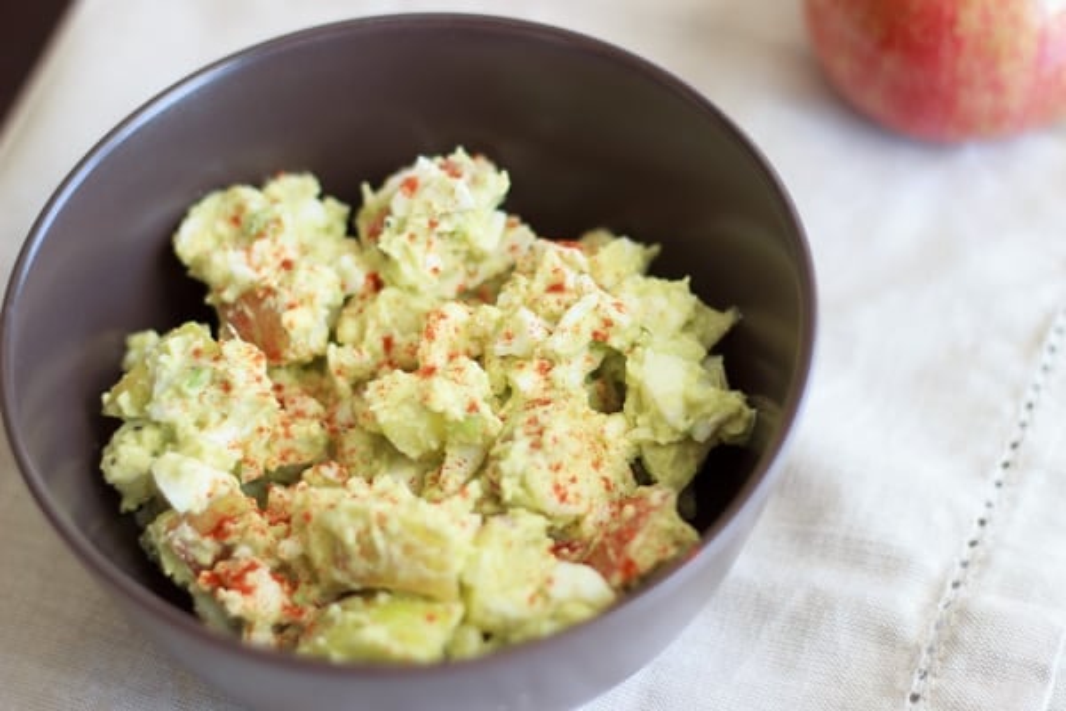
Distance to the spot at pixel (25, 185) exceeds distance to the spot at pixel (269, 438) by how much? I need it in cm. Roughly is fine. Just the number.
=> 7
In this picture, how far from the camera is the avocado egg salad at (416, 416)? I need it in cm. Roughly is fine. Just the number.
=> 33
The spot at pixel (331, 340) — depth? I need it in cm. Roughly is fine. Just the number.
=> 36
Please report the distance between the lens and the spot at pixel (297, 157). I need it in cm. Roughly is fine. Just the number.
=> 38
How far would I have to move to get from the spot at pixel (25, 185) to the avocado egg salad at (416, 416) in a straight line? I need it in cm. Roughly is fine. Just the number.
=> 12
